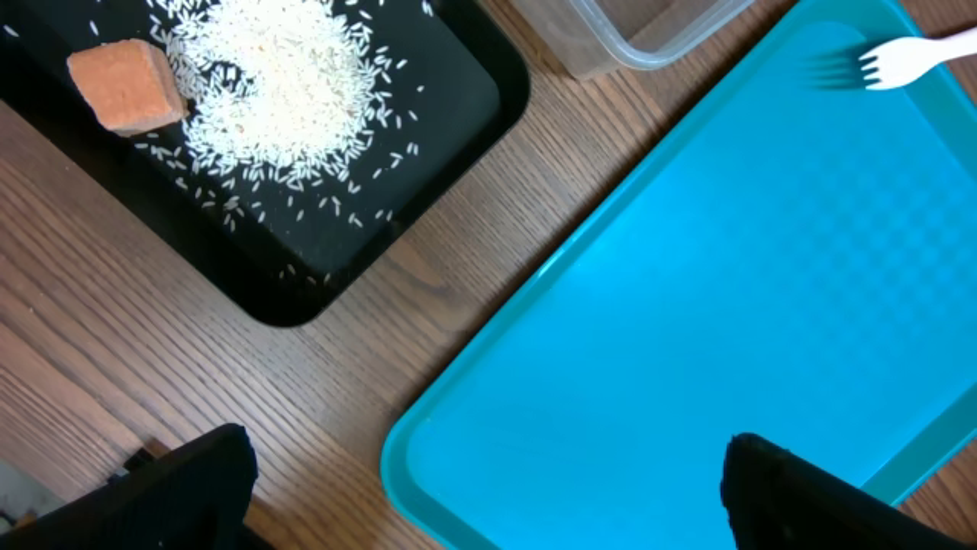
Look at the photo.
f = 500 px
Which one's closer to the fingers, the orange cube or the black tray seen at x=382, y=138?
black tray
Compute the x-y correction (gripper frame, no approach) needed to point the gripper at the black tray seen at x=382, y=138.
0.059 m to the left, 0.021 m up
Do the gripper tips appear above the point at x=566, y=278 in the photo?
no
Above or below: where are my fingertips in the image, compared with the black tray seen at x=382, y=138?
below
